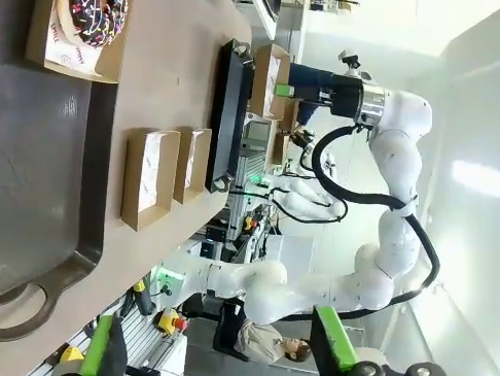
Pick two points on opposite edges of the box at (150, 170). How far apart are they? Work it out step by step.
Physical size ≈ 15.1 cm
Endpoints: (146, 225), (154, 132)
Apparent size = √((154 − 146)² + (225 − 132)²) = 93 px
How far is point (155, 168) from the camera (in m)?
0.625
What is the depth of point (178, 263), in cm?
114.6
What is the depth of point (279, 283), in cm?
107.5
